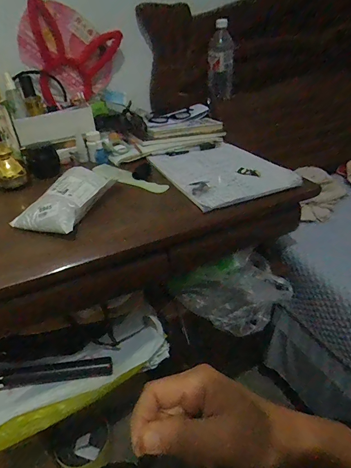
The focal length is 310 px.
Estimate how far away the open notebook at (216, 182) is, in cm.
66.7
